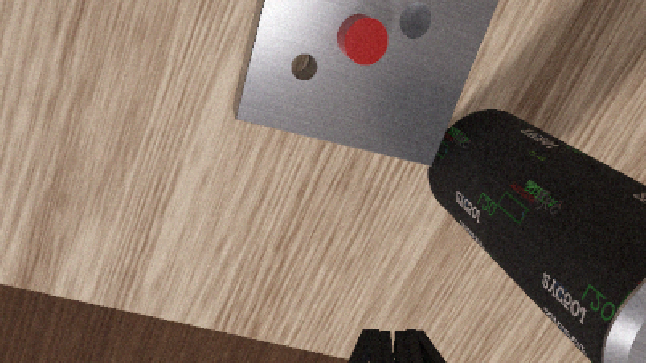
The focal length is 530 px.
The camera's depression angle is 64°.
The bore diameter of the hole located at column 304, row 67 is 1 cm.
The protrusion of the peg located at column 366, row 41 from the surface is 1 cm.
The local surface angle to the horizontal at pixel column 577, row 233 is 90°.
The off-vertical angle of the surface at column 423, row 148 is 90°.
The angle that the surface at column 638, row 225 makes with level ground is 90°.
